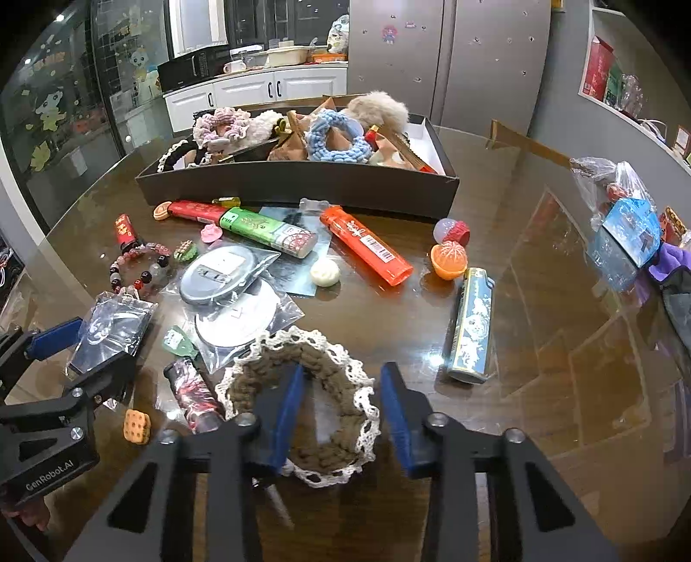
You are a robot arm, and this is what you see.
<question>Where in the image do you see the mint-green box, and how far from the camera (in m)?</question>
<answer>not in the image</answer>
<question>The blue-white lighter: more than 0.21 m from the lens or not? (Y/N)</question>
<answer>N</answer>
